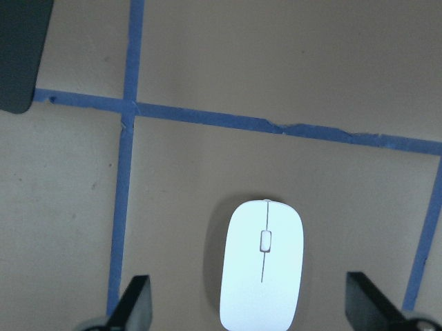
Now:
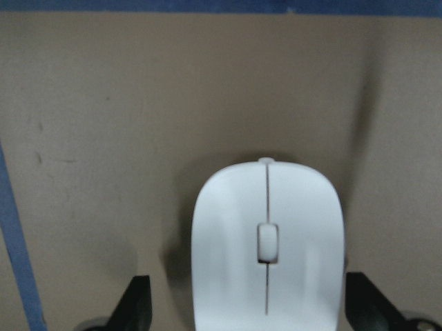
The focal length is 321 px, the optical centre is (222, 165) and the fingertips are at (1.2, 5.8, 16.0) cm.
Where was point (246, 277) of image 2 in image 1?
[253, 258]
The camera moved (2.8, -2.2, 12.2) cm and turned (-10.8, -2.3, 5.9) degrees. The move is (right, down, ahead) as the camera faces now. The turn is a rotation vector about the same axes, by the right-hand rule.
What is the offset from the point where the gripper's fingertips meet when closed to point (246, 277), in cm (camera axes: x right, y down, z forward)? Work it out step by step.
Match in image 1: (253, 258)
Lens distortion: small
With the camera's turn undone = (253, 258) rotated by (10.8, 2.3, -5.9) degrees = (271, 191)
Shift in y = 191 - 277 = -86 px
Pixels from centre = 191 - 165 = 26 px
Depth = (focal length * move down - pixels from centre * move ahead) / shift = (321 * (-2.2) - 26 * 12.2) / (-86) = (-706.2 - 317.2) / (-86) = -1023.4 / (-86) = 11.9 cm
Right of the camera = (x - centre x) * depth / focal length = (246 - 222) * 11.9 / 321 = 0.9 cm
Down from the camera = (y - centre y) * depth / focal length = (277 - 165) * 11.9 / 321 = 4.2 cm
From the fingertips = (right, down, depth) - fingertips = (0.9, 4.2, 11.9) - (1.2, 5.8, 16.0) = (-0.3, -1.6, -4.1) cm
Between the fingers? no
